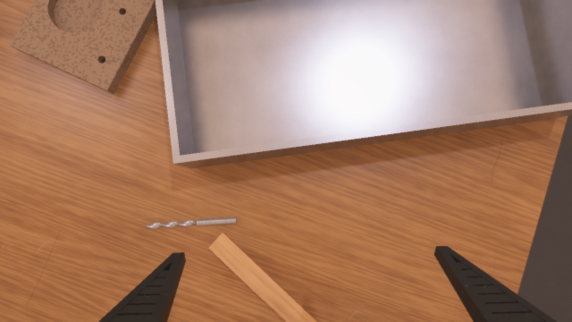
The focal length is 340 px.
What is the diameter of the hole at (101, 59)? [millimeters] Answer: 6 mm
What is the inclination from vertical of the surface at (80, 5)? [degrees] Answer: 90 deg
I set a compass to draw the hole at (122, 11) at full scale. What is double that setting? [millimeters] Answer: 6 mm
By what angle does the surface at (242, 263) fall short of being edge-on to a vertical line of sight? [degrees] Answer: 90 deg
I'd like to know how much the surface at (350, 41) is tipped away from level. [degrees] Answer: 0 deg
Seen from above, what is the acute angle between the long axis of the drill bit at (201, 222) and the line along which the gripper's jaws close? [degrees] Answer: 2 deg
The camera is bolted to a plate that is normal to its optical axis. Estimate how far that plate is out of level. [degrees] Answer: 5 deg
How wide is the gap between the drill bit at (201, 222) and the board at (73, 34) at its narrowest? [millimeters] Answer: 109 mm
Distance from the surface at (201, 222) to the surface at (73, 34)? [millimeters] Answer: 180 mm
